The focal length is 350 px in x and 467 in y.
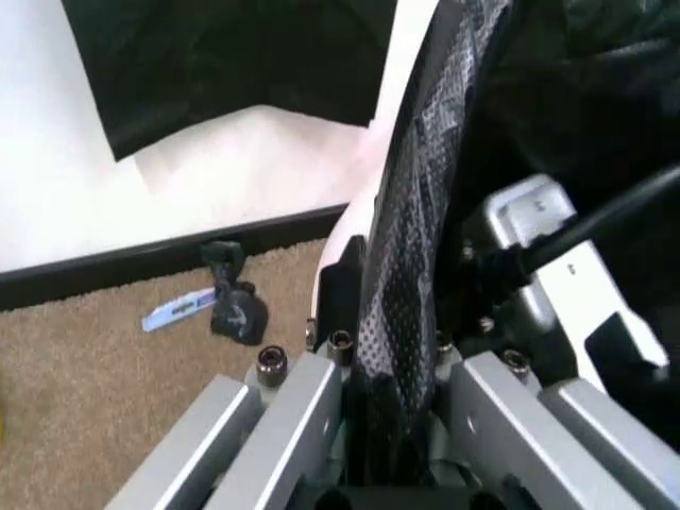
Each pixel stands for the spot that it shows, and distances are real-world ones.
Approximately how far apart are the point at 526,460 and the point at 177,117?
380mm

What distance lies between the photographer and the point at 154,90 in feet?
1.057

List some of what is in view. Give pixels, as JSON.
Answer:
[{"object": "trash bin", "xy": [368, 228]}]

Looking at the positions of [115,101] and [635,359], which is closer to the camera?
[635,359]

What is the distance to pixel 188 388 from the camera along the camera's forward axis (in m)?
0.454

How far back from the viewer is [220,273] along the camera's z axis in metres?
0.532

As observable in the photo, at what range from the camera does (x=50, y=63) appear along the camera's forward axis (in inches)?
12.20

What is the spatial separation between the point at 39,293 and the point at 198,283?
20.0cm

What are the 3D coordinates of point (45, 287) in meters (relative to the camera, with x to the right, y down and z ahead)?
(-0.394, 0.031, 0.457)

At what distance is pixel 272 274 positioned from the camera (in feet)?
1.855

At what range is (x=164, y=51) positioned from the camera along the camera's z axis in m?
0.307

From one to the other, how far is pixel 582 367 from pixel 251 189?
1.465 feet

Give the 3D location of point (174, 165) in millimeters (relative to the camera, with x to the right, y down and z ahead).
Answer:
(-204, -86, 428)

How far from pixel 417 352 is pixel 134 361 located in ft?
1.582

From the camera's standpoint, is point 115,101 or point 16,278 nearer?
point 115,101

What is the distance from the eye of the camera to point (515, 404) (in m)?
0.072

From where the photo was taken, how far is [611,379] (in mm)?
117

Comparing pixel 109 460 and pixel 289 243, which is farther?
pixel 289 243
